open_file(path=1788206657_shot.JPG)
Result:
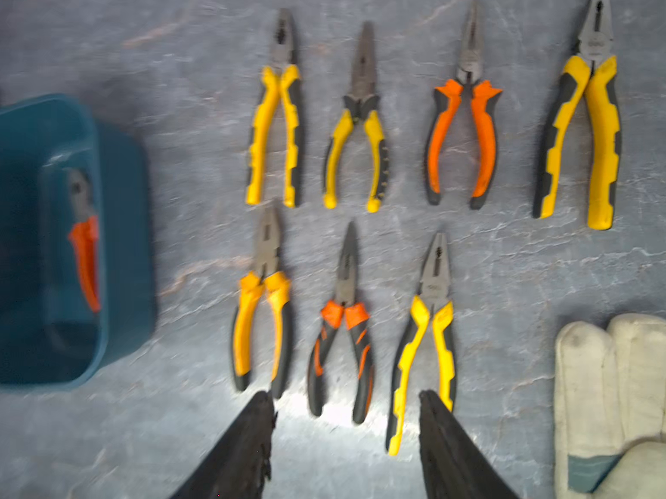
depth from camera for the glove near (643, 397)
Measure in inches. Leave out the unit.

8.0

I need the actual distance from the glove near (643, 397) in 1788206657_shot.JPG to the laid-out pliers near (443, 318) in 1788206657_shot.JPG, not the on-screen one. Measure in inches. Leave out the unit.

5.7

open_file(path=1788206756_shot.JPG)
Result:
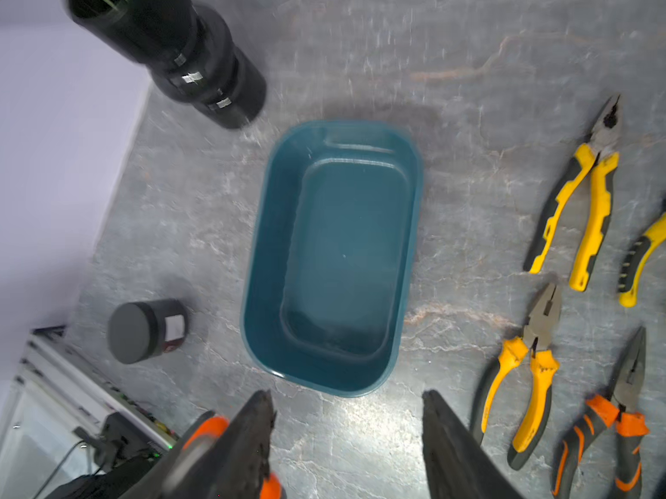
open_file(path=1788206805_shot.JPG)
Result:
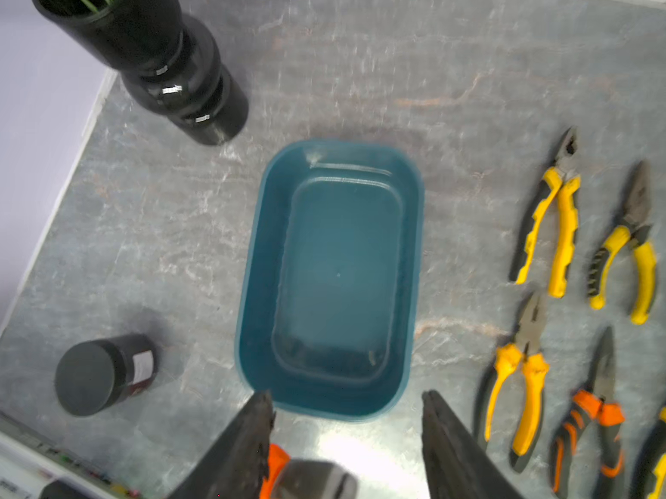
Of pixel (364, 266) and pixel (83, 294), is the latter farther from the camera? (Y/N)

Y

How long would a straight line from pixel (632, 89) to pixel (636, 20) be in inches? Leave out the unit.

3.4

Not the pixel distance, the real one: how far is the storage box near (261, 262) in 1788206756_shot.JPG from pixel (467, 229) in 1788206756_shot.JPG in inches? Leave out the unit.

8.8

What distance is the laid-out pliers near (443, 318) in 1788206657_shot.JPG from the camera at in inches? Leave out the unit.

9.2

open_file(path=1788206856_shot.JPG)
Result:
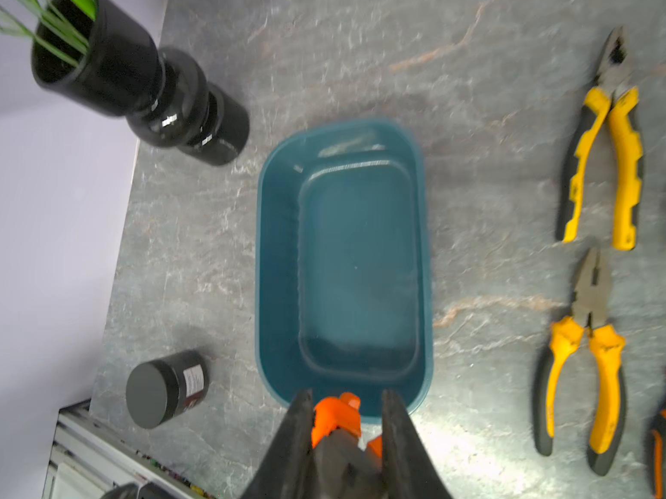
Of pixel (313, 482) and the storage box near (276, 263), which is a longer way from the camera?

storage box near (276, 263)

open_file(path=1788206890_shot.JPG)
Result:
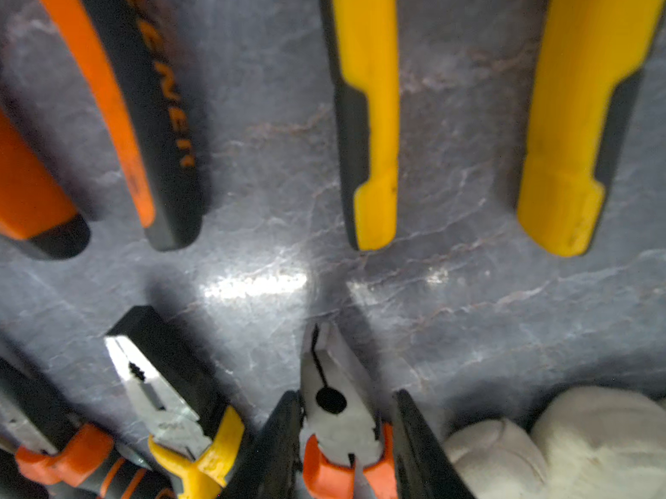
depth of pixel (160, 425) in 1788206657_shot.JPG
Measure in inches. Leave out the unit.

12.2

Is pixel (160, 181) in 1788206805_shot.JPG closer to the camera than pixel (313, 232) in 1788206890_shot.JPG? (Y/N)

N

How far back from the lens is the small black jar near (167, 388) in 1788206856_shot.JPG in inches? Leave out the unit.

13.1

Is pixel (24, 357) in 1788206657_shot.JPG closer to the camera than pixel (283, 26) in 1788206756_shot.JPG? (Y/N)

Y

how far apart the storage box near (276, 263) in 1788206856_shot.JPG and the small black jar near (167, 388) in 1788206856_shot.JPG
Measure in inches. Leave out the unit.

7.2

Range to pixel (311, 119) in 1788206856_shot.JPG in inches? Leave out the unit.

14.2

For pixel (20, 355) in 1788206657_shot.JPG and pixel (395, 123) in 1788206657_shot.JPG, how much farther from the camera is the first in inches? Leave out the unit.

1.8

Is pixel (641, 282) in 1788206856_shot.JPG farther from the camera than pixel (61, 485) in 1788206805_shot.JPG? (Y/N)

N

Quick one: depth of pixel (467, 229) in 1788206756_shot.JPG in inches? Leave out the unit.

12.0

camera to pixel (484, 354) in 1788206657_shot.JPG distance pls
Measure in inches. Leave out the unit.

9.5

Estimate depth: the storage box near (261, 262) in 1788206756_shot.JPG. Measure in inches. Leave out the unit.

12.5

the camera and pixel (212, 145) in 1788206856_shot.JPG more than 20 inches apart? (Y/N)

N

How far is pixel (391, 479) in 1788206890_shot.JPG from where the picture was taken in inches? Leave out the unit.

4.1

